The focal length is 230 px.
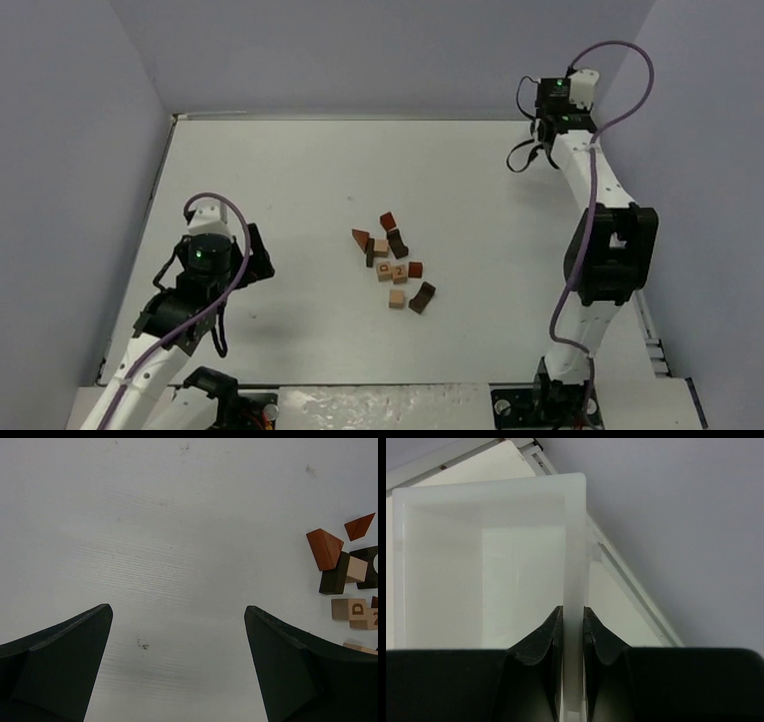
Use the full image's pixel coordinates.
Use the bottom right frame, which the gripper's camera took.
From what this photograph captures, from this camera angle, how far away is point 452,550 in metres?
0.163

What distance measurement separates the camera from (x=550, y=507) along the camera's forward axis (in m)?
0.135

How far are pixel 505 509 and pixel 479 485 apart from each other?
1.9 centimetres

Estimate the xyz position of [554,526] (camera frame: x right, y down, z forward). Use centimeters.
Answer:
(-1.3, -3.9, 17.2)

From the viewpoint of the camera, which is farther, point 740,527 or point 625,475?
point 625,475

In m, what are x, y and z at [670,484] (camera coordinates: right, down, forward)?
(0.108, -0.105, 0.256)

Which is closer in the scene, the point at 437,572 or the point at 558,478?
the point at 558,478

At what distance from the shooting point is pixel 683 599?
36.4 centimetres

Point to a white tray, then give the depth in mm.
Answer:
[575,527], 116 mm

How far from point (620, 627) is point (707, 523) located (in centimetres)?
18.0

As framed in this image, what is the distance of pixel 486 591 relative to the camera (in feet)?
0.604

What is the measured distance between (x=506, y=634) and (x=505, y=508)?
3.97 inches

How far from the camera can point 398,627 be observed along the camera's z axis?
13.8cm

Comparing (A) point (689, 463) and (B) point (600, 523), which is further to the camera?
(B) point (600, 523)

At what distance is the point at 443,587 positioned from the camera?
161 mm

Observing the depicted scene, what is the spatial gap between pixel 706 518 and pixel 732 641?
0.200 metres

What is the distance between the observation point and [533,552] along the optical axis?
0.582ft

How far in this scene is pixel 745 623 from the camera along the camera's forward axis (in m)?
0.294
